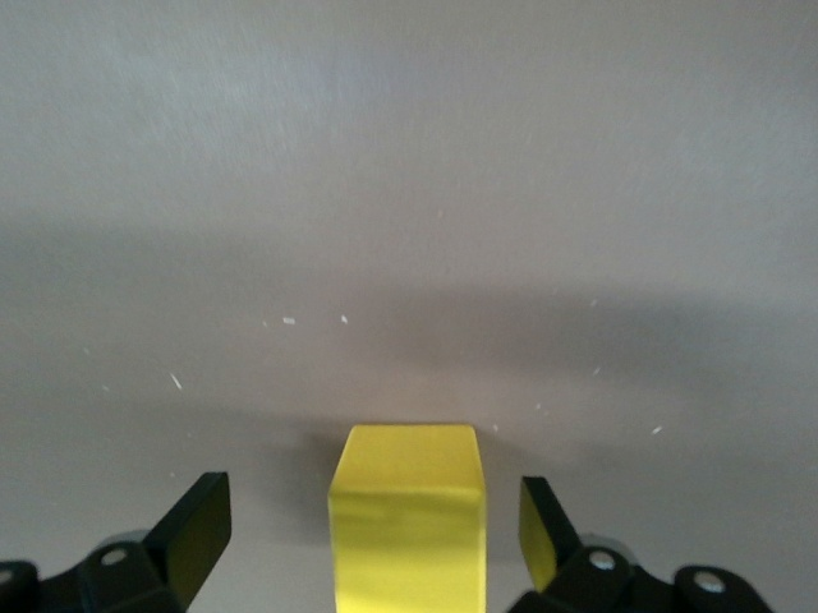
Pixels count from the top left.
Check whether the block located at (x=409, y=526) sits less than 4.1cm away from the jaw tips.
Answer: Yes
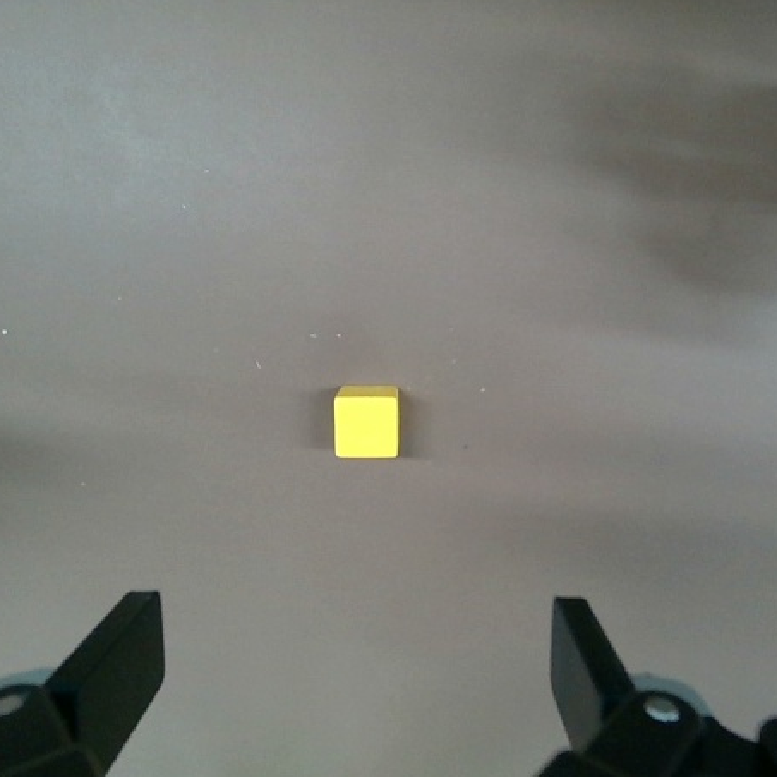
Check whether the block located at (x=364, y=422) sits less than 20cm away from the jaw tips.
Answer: No
